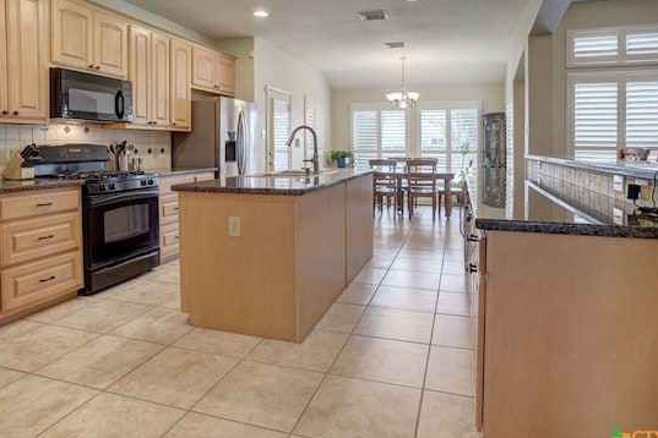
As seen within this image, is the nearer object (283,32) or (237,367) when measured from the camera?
(237,367)

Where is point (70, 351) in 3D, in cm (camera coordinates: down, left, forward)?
(72, 141, 252)

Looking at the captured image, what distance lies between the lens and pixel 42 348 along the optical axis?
2.57m

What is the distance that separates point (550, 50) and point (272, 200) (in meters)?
3.33

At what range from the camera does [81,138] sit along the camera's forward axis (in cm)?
405

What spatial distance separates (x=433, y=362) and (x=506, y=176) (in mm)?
4047

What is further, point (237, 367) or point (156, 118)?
point (156, 118)

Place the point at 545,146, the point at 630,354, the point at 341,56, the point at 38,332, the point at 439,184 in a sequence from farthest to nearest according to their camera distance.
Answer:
the point at 439,184 > the point at 341,56 > the point at 545,146 > the point at 38,332 > the point at 630,354

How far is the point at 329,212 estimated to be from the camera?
315 cm

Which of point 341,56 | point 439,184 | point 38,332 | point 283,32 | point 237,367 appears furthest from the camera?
point 439,184

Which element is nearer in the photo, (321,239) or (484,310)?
(484,310)

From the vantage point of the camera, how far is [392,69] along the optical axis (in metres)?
8.19

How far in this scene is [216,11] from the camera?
15.5 ft

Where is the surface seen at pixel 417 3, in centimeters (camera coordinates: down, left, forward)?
(-213, -87, 450)

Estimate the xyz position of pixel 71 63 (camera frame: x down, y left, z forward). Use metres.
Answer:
(-1.21, 1.99, 3.51)

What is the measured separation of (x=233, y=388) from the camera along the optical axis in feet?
7.06

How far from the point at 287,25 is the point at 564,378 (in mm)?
4824

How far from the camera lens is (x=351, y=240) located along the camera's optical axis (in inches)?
149

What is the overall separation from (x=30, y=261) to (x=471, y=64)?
23.4 feet

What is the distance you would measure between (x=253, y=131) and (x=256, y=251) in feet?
10.6

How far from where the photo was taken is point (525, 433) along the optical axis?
1.59 meters

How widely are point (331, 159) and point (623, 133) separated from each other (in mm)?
5323

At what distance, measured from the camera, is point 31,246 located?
2999 mm
